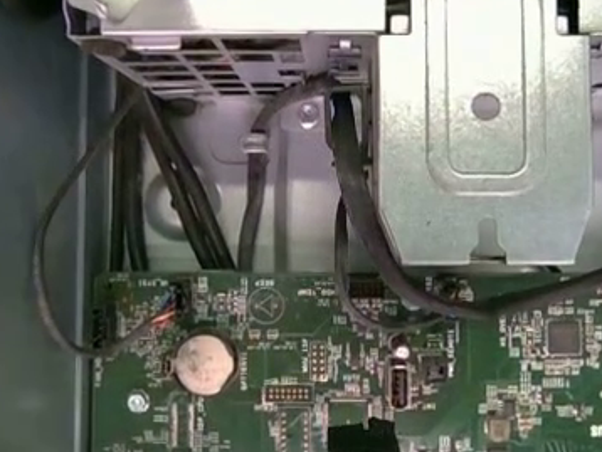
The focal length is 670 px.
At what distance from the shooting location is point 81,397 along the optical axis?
0.761 feet

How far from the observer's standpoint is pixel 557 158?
147 millimetres

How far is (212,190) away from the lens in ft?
0.824

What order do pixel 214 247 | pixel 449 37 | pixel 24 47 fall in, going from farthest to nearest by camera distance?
pixel 214 247 → pixel 24 47 → pixel 449 37

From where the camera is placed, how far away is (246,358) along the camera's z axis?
23.5 centimetres

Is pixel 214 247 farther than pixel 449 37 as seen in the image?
Yes

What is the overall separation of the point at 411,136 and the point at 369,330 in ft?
0.327

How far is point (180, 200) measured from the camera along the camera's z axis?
0.242 m

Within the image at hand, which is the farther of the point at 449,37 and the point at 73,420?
the point at 73,420

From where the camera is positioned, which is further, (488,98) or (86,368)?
(86,368)

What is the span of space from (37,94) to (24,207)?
3.3 cm

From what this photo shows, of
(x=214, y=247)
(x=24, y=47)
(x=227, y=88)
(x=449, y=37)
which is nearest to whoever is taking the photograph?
(x=449, y=37)

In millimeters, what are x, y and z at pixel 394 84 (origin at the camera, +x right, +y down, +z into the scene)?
(21, -32, 150)

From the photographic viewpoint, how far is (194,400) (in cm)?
23.6

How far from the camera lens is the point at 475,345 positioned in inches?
9.07

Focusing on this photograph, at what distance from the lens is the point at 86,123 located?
226 millimetres

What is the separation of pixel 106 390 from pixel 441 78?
0.527 feet

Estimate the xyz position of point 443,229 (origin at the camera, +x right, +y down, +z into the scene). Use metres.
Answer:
(0.032, 0.001, 0.149)

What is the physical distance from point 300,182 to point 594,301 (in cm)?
11.1

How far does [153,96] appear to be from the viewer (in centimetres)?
23.4

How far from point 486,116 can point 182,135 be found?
0.446 feet

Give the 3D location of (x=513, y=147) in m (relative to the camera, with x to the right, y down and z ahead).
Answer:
(0.048, -0.018, 0.148)

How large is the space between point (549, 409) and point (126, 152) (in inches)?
6.91
